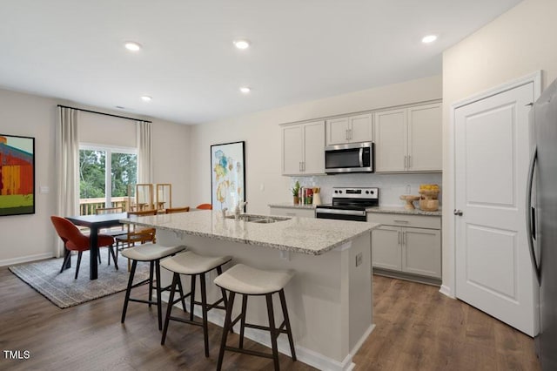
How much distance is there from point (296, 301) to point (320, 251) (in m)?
0.69

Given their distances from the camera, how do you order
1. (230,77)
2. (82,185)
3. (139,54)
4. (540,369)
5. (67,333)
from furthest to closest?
(82,185) → (230,77) → (139,54) → (67,333) → (540,369)

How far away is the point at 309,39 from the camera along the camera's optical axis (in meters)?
2.80

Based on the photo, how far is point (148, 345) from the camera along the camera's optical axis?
85.9 inches

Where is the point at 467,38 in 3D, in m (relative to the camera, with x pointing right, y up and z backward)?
(1.86, 1.44, -2.80)

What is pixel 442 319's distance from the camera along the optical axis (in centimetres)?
256

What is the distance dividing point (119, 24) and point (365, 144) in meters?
3.11

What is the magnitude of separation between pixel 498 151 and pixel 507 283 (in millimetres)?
1137

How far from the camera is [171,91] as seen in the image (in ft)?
14.3

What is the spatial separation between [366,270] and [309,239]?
0.77m

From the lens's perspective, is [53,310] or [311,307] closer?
[311,307]

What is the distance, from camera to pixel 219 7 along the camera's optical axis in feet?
7.56

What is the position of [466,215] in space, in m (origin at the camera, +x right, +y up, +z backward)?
(1.88, -0.30, -2.84)

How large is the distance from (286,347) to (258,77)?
3173mm

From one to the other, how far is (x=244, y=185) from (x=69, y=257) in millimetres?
3091

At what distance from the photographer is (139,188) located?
227 inches

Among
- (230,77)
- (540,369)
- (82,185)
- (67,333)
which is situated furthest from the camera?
(82,185)

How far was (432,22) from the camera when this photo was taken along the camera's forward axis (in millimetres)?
2523

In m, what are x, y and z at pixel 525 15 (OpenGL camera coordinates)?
(1.95, 1.34, -2.25)

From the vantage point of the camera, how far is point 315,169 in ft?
14.8

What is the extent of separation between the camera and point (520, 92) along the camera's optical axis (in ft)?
7.54

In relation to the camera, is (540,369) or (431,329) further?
(431,329)

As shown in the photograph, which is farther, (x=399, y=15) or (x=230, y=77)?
(x=230, y=77)
